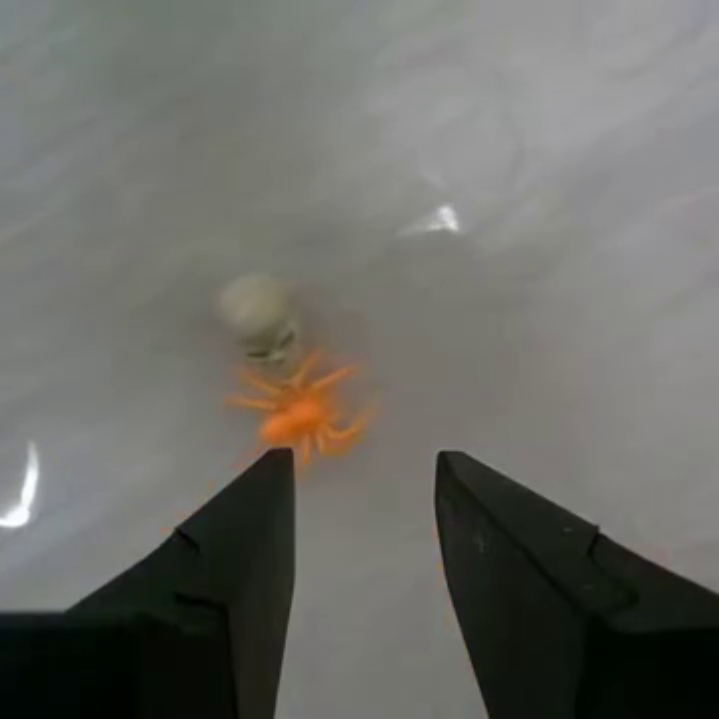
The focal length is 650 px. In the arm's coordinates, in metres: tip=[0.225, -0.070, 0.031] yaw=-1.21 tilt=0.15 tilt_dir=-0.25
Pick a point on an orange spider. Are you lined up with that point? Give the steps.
Orange spider: at (296, 428)
Where the gripper would land: (341, 413)
Offset right in the picture ≈ -0.010 m
Offset up in the picture ≈ -0.003 m
Picture right, in the arm's axes = (cos(yaw), sin(yaw)) = (cos(-1.21), sin(-1.21)) = (0.353, -0.936)
Picture up, in the arm's axes = (-sin(yaw), cos(yaw)) = (0.936, 0.353)
Move = offset right × picture right + offset up × picture up = -0.010 × (0.353, -0.936) + (-0.003) × (0.936, 0.353) = (-0.006, 0.008) m
Target = tip + move = (0.225, -0.070) + (-0.006, 0.008) = (0.219, -0.062) m
Length of the move = √((-0.006)² + 0.008²) = 0.010 m
Lined up (within 0.02 m)? 0.010 < 0.02, so yes
